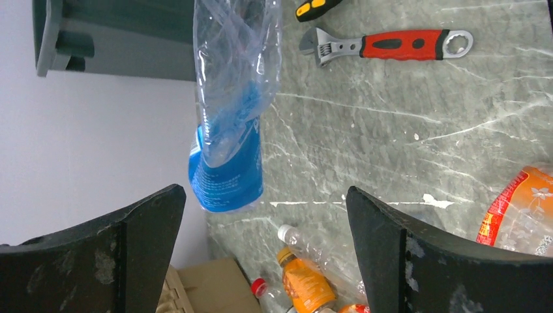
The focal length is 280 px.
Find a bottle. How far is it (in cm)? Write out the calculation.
Position in the image: (328, 257)
Edge pixels: (318, 271), (339, 244)
Size in the image = √((339 − 318)² + (271 − 244)²) = 34 px
Real size ≈ 5.7 cm
Depth = focal length × real size ÷ size in the image = 280 × 5.7 ÷ 34 = 46.9 cm
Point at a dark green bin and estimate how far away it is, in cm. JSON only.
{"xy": [116, 37], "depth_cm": 37.5}
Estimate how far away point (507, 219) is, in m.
0.250
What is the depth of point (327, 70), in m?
0.453
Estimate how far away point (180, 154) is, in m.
0.739
